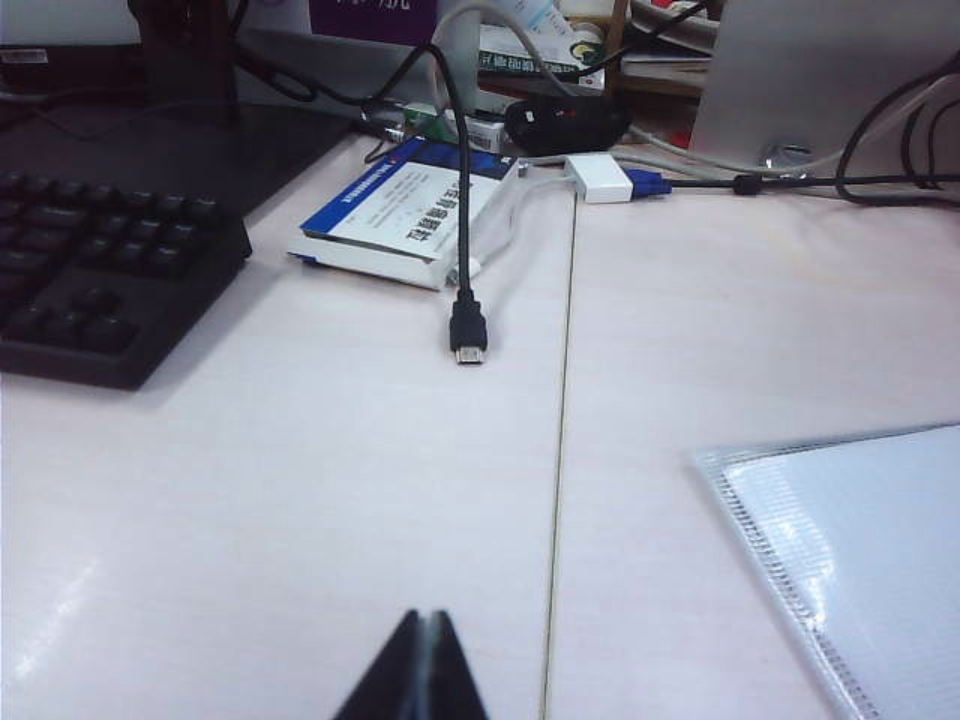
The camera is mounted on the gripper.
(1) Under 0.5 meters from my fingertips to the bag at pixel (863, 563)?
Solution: yes
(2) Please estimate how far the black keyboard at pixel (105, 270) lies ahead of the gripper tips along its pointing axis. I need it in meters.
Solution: The approach depth from the fingertips to the black keyboard at pixel (105, 270) is about 0.258 meters.
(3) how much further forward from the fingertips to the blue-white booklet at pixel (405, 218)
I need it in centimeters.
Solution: The axial distance from the jaws to the blue-white booklet at pixel (405, 218) is 35.7 centimeters.
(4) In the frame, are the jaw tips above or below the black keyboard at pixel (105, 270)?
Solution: In the frame, the jaw tips are below the black keyboard at pixel (105, 270).
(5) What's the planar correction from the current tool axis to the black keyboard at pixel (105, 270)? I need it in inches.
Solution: The sideways and vertical offset from the gripper's axis to the black keyboard at pixel (105, 270) is 7.4 inches to the left and 1.9 inches down.
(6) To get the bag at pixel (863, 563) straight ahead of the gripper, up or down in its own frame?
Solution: In the gripper frame, pointing straight at the bag at pixel (863, 563) requires the gripper to move down.
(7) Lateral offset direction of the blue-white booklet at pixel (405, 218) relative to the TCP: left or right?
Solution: To center on the blue-white booklet at pixel (405, 218), the arm must translate left.
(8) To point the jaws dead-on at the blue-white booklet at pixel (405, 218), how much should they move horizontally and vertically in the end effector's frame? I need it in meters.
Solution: The sideways and vertical offset from the gripper's axis to the blue-white booklet at pixel (405, 218) is 0.049 meters to the left and 0.050 meters down.
